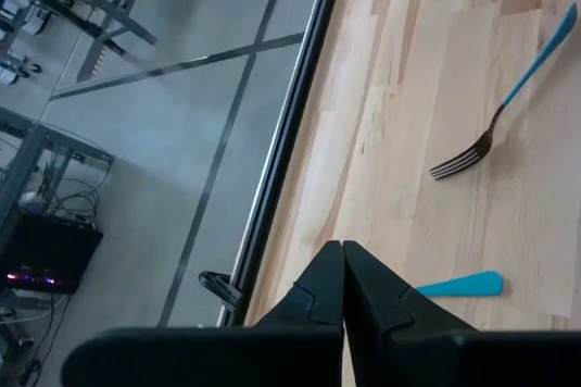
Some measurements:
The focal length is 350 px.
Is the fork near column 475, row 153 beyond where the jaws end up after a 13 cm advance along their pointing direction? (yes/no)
yes
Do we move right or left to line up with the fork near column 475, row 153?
Right, I think.
